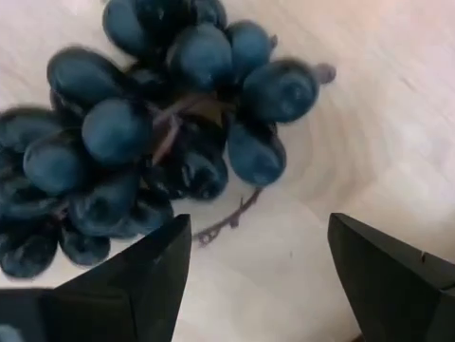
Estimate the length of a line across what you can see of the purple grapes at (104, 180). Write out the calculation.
Physical size ≈ 12.4 cm
Opposite edges: (11, 277), (256, 24)
Size in the image = √((256 - 11)² + (277 - 24)²) = 352 px
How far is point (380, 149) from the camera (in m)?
0.13
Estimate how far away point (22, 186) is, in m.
0.10
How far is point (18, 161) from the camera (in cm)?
10.5
